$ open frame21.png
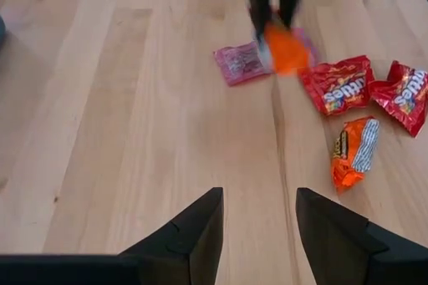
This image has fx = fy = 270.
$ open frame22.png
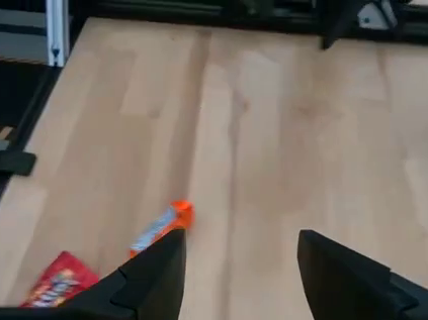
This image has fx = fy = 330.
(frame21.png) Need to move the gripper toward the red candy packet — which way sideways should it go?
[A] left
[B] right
B
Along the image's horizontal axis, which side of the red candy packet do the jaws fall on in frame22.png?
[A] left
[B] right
B
